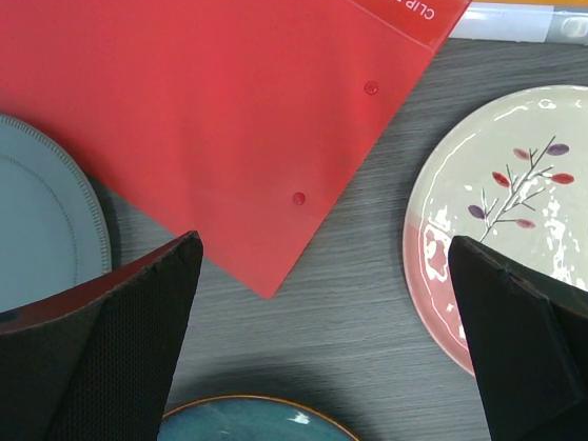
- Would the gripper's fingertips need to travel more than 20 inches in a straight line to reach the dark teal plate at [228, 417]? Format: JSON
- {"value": false}
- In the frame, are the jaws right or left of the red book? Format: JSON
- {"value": "right"}
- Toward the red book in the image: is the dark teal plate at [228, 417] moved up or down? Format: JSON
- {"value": "up"}
